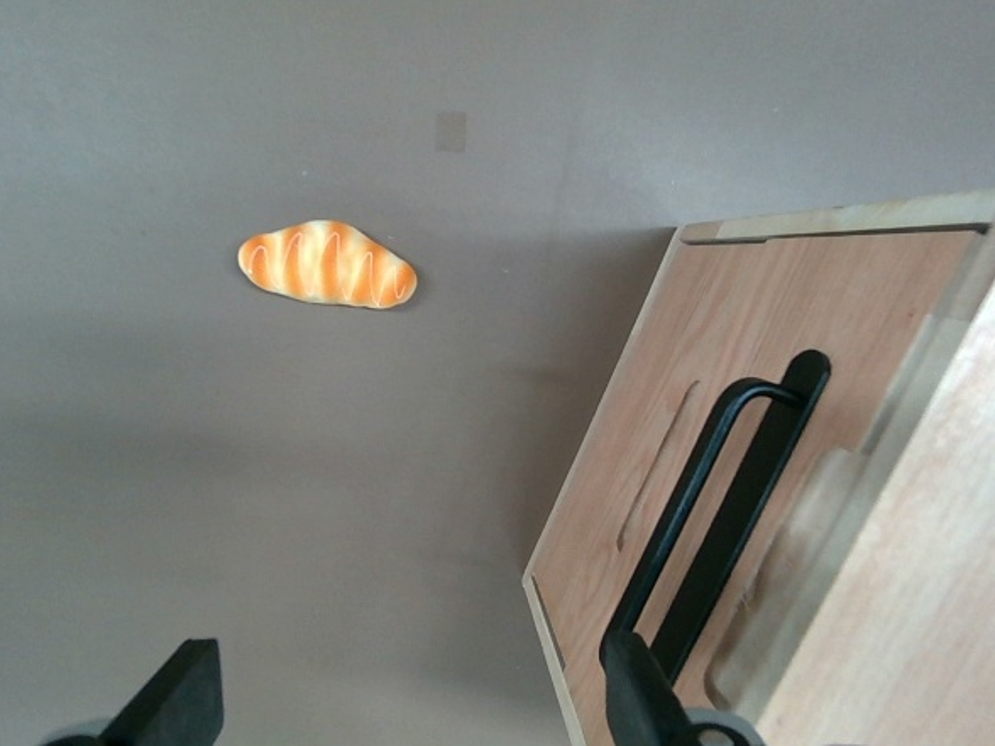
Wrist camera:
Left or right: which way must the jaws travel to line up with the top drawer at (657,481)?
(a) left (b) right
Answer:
(b) right
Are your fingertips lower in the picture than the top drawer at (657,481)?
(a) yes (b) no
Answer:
(a) yes
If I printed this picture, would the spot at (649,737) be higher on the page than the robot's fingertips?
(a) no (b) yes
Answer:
(a) no
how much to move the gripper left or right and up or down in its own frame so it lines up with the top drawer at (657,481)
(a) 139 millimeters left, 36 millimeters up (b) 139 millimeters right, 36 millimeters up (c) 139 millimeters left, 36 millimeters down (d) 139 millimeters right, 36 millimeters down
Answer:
(d) 139 millimeters right, 36 millimeters down
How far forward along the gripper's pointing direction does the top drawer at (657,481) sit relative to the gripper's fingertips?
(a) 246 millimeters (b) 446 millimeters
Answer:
(a) 246 millimeters
